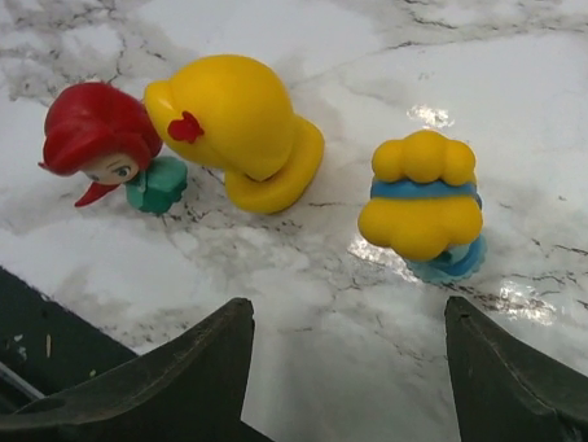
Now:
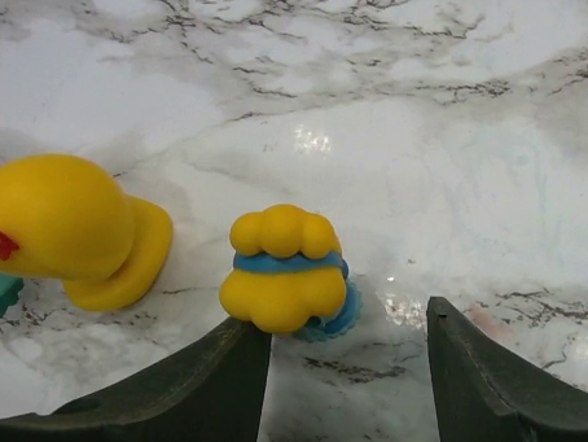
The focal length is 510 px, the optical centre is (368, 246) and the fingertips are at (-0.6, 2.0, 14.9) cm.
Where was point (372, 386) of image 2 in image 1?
[506, 315]
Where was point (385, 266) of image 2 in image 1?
[532, 200]
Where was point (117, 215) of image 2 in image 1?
[283, 120]
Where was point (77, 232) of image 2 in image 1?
[250, 127]
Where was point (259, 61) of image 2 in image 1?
out of view
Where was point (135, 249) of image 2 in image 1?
[291, 158]
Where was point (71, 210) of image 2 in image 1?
[249, 106]
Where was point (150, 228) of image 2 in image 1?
[306, 142]
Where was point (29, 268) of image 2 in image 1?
[207, 155]
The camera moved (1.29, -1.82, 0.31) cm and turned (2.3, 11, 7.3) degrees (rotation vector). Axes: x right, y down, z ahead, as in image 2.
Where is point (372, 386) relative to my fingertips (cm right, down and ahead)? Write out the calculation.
Same point in image 1: (506, 315)
Lens distortion: small
With the camera's turn undone = (506, 315) rotated by (-2.3, -11, -7.3) degrees = (414, 322)
Parallax in y = 322 - 386 = -64 px
Pixels from centre = 322 - 246 = 76 px
Depth = (focal length * move down - pixels from centre * move ahead) / parallax = (510 * (-1.82) - 76 * 0.31) / (-64) = (-928.2 - 23.56) / (-64) = -951.76 / (-64) = 14.9 cm
Right of the camera = (x - centre x) * depth / focal length = (372 - 368) * 14.9 / 510 = 0.1 cm
Down from the camera = (y - centre y) * depth / focal length = (386 - 246) * 14.9 / 510 = 4.1 cm
From the fingertips = (right, down, depth) - fingertips = (0.1, 4.1, 14.9) - (-0.6, 2.0, 14.9) = (0.7, 2.1, 0.0) cm
Between the fingers? maybe
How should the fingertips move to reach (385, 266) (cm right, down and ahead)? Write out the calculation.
Same point in image 1: (532, 200)
Lens distortion: small
With the camera's turn undone = (532, 200) rotated by (-2.3, -11, -7.3) degrees = (423, 209)
Parallax in y = 209 - 266 = -57 px
Pixels from centre = 209 - 246 = -37 px
Depth = (focal length * move down - pixels from centre * move ahead) / parallax = (510 * (-1.82) - (-37) * 0.31) / (-57) = (-928.2 - (-11.47)) / (-57) = -916.73 / (-57) = 16.1 cm
Right of the camera = (x - centre x) * depth / focal length = (385 - 368) * 16.1 / 510 = 0.5 cm
Down from the camera = (y - centre y) * depth / focal length = (266 - 246) * 16.1 / 510 = 0.6 cm
From the fingertips = (right, down, depth) - fingertips = (0.5, 0.6, 16.1) - (-0.6, 2.0, 14.9) = (1.1, -1.4, 1.2) cm
Between the fingers? no
